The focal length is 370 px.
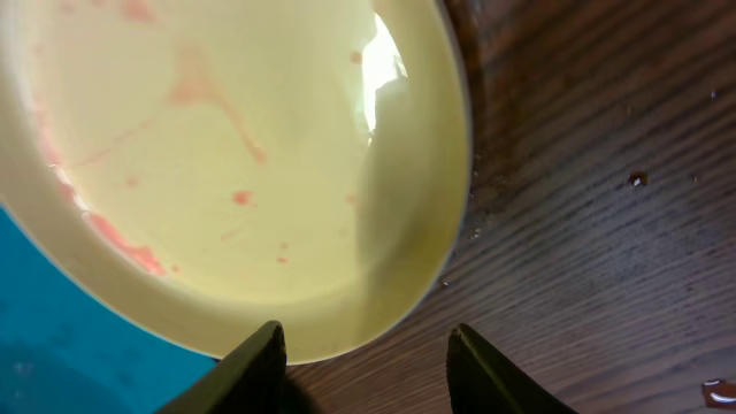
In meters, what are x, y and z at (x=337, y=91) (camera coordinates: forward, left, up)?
(0.121, 0.009, 0.037)

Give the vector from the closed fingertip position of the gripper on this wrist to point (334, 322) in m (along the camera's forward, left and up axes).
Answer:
(0.061, 0.013, -0.014)

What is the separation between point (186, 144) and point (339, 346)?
0.10 meters

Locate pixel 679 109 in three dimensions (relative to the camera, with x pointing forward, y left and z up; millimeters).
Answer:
(106, -90, 27)

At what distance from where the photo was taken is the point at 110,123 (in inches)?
5.75

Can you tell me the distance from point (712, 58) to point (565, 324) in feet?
0.33

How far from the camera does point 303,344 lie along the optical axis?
0.16 m

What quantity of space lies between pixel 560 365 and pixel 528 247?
6.1 centimetres

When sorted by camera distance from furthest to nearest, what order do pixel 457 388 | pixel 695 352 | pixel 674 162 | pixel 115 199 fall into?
pixel 115 199 → pixel 695 352 → pixel 674 162 → pixel 457 388

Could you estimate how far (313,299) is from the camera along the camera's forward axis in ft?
0.54

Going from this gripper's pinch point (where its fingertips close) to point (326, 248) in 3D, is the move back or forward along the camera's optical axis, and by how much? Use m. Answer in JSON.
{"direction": "forward", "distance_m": 0.056}

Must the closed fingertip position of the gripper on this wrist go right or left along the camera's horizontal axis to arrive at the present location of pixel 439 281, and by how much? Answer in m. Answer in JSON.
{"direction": "right", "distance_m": 0.031}

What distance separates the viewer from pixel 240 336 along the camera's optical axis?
0.17 metres

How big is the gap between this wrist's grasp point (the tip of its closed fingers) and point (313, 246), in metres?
0.06

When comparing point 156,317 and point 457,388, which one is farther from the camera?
point 156,317

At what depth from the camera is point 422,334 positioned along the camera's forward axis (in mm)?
169

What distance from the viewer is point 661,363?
0.473 feet

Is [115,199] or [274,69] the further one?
[115,199]

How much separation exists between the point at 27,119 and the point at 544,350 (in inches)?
8.97

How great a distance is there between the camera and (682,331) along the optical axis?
13.6 centimetres

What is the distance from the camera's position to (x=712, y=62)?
0.10m

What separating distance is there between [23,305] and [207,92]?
0.23 metres

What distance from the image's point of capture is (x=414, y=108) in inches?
4.58

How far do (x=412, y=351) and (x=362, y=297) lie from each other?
4.6 centimetres

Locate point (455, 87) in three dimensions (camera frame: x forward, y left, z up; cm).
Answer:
(10.0, -2.4, 3.1)

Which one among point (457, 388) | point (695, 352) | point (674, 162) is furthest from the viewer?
point (695, 352)
